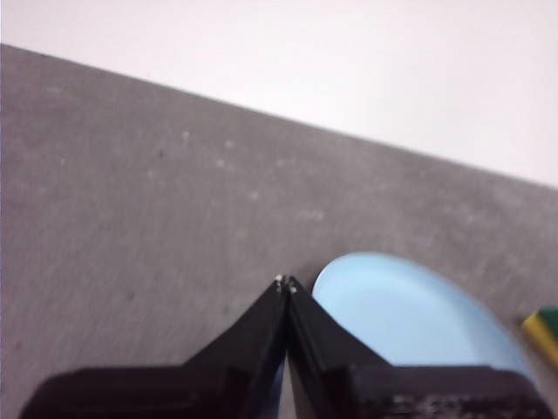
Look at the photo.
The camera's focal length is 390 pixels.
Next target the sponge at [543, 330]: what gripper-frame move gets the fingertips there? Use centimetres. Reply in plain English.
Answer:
To get to the sponge at [543, 330]: 26.3 centimeters right, 18.5 centimeters down and 22.2 centimeters forward.
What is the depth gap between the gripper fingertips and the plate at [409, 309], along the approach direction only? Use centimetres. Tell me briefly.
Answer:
21.8 centimeters more.
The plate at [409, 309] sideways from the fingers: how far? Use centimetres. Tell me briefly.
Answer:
Roughly 12.2 centimeters right for the plate at [409, 309].
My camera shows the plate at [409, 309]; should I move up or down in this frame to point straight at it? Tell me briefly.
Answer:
Down from the camera's view.
